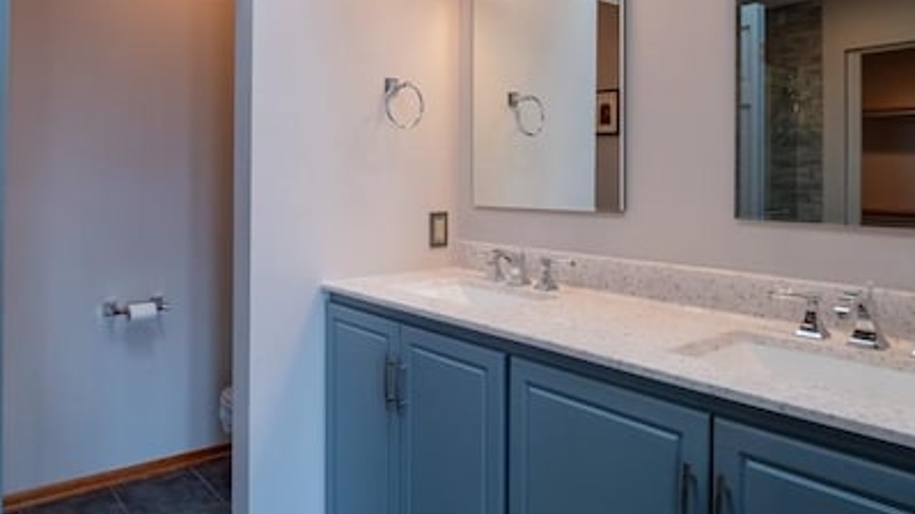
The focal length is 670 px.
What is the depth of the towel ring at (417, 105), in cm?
251.6
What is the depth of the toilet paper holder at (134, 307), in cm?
281.2
